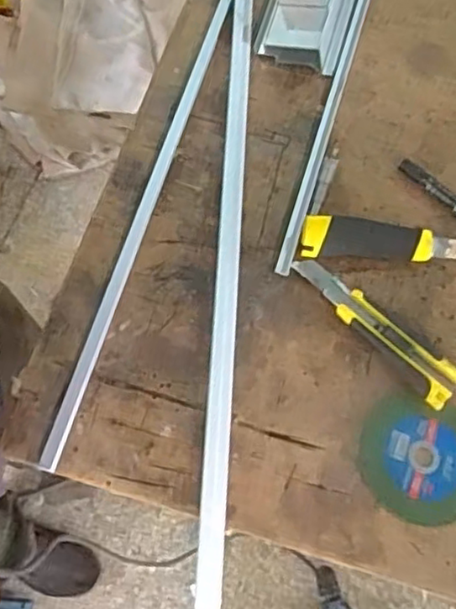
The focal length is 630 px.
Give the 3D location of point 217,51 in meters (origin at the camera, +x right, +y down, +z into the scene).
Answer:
(-0.012, -0.278, 0.665)

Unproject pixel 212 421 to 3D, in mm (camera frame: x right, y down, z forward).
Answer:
(-13, 95, 537)

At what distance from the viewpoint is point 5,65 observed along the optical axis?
5.357 ft

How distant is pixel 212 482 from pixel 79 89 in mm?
1347

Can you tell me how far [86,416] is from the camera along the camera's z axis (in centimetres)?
53.6

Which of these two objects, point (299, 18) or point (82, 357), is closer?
point (82, 357)

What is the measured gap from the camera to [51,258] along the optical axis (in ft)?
4.96

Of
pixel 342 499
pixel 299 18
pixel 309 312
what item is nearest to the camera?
pixel 342 499

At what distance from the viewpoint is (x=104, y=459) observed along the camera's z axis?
1.720 feet

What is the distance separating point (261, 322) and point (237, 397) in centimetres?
7.1

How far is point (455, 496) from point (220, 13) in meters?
0.53

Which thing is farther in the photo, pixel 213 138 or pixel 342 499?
pixel 213 138

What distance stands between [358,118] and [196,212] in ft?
0.67

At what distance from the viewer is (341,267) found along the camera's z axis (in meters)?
0.59

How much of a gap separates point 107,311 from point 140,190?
0.13m

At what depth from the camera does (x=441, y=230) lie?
0.60 meters

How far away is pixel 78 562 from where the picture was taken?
128.0 cm

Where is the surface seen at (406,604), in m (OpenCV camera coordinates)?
(0.350, 0.579, 1.288)

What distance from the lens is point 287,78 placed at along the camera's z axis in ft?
2.17

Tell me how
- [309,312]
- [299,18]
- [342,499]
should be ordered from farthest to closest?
[299,18]
[309,312]
[342,499]

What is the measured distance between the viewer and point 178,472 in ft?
1.72
